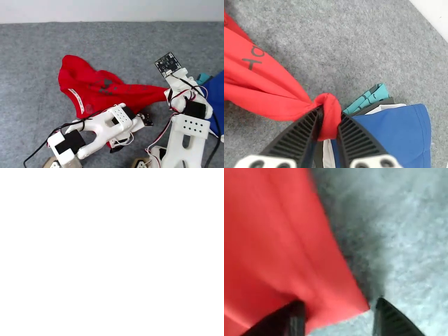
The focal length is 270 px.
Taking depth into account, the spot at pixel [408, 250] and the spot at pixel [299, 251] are 42 millimetres apart.
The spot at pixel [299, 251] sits 99 millimetres from the camera.
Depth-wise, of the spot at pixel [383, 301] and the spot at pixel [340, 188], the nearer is the spot at pixel [340, 188].
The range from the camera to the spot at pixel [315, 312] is 120 millimetres.
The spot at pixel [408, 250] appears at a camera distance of 107 millimetres.
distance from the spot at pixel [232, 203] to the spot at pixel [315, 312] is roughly 61 millimetres
